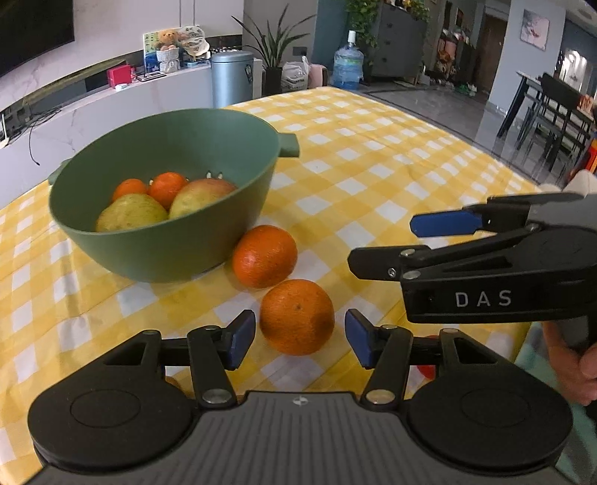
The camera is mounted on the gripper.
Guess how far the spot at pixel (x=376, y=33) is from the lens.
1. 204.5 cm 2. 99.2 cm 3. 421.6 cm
1
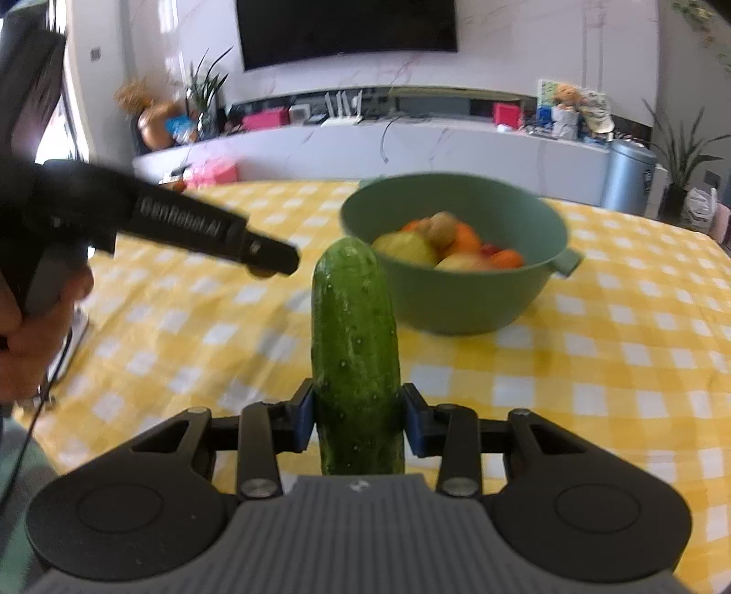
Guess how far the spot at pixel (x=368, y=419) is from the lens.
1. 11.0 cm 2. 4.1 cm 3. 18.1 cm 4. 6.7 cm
1
